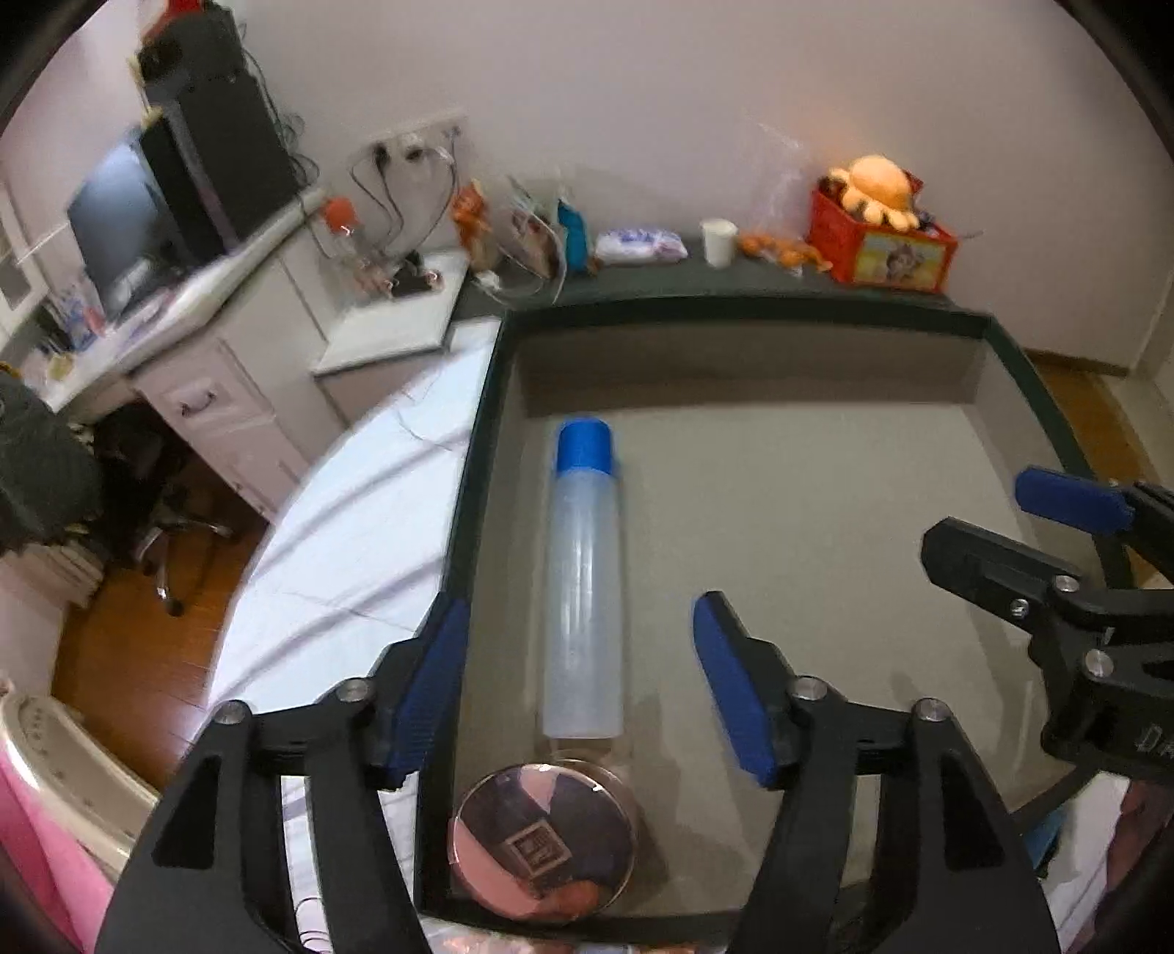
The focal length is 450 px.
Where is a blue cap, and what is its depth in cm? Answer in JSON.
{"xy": [586, 449], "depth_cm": 18.0}
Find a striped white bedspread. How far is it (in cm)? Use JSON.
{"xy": [345, 529], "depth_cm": 20.5}
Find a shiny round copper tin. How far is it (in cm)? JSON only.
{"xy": [544, 841], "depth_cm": 8.2}
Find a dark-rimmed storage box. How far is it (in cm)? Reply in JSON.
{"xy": [734, 305], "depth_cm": 18.9}
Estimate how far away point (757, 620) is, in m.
0.155
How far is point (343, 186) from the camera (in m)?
0.779
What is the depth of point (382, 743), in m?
0.064
